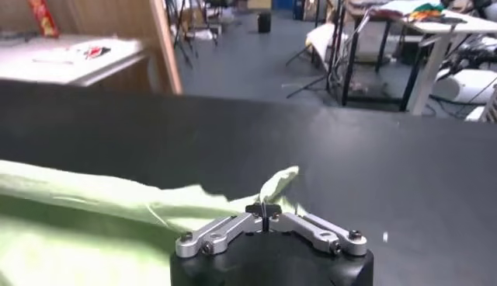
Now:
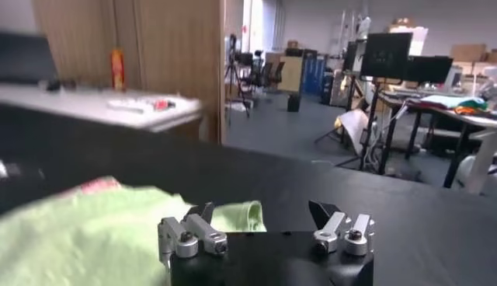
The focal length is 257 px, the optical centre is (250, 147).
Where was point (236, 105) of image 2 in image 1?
[202, 33]
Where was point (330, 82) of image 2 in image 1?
out of view
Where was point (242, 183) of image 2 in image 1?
[157, 131]
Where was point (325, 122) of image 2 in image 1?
[298, 40]
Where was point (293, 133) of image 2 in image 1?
[263, 57]
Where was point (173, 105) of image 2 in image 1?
[108, 50]
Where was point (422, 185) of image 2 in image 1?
[330, 109]
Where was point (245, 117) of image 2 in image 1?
[213, 46]
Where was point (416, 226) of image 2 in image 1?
[304, 152]
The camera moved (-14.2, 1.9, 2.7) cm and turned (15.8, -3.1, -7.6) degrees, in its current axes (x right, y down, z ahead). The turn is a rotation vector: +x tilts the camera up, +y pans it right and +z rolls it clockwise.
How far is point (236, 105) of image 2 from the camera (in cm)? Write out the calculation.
In image 1: (202, 33)
Lens distortion: small
With the camera's turn undone = (202, 33) rotated by (-15.8, 3.1, 7.6) degrees = (229, 107)
Parallax in x = 229 - 236 = -7 px, too small to triangulate
Depth ≈ 526.9 cm
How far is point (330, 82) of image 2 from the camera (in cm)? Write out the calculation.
In image 1: out of view, so can't triangulate
Depth ≈ 657.8 cm
